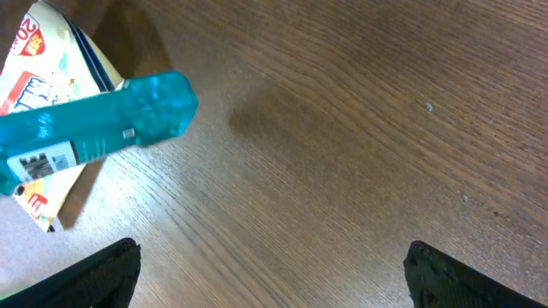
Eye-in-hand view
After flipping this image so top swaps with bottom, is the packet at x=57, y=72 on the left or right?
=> left
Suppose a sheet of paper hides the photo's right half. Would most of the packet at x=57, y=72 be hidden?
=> no
